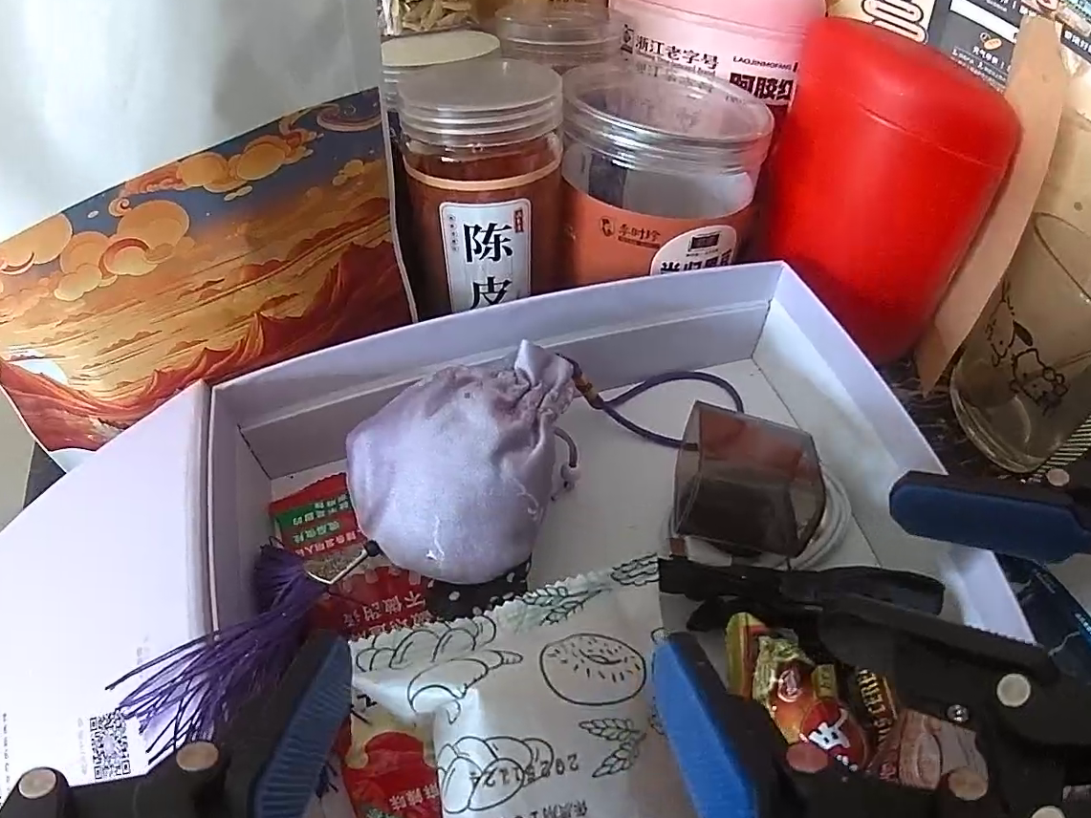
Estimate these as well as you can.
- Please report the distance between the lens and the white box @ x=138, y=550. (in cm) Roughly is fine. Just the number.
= 15
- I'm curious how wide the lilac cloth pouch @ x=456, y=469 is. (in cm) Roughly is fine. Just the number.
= 6
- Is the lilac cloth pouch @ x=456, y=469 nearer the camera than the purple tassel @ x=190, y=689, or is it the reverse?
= purple tassel
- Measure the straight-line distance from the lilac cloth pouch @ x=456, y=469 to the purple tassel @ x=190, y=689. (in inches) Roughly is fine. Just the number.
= 4
